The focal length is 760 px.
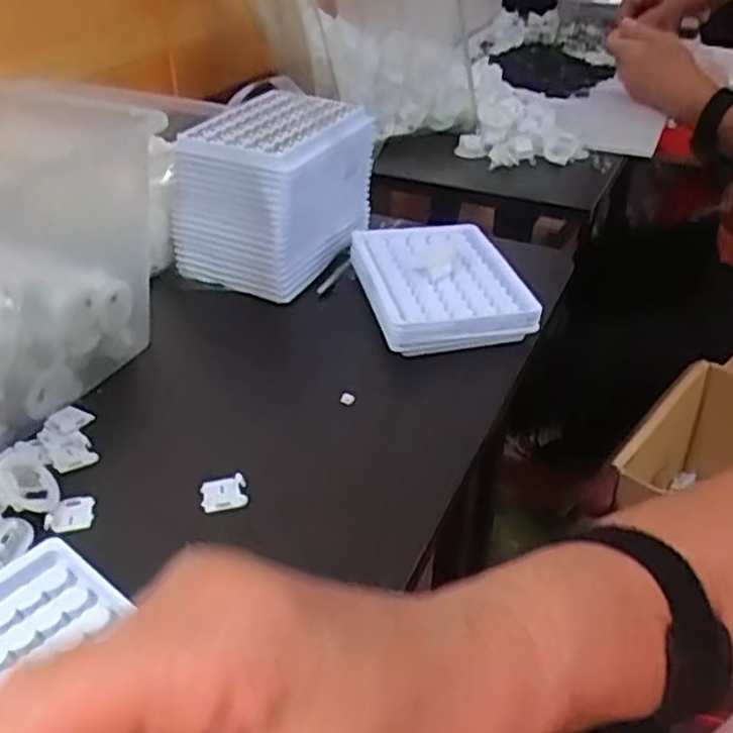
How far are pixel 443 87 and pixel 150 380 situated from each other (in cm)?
40.0

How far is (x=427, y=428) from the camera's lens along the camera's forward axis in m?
0.56

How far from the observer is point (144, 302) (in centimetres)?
46.6

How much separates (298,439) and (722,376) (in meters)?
0.41

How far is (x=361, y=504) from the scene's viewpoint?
602mm

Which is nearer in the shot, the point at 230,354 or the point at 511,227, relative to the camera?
the point at 230,354

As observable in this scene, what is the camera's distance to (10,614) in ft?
1.00

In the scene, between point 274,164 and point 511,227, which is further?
point 511,227

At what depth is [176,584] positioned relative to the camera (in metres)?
0.16

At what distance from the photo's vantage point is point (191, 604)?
156mm

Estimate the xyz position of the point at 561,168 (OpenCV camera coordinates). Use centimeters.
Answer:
(19.1, -19.4, 74.1)

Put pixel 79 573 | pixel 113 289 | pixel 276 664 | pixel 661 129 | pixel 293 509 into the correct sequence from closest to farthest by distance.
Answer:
pixel 276 664 → pixel 79 573 → pixel 113 289 → pixel 293 509 → pixel 661 129

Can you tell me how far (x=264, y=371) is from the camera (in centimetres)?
55.0

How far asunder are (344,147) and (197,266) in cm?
13.6

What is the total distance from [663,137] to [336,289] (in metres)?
0.67

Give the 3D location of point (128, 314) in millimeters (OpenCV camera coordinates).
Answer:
(-144, -31, 460)

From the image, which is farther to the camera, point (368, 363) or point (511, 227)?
point (511, 227)

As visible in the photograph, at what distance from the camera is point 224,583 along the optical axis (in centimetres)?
15.9

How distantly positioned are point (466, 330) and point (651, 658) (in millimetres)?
259

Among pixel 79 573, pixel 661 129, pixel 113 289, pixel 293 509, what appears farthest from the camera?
pixel 661 129

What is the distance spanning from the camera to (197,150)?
49.9cm

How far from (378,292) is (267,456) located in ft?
0.58

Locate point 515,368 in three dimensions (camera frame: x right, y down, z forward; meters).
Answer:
(0.099, 0.001, 0.507)
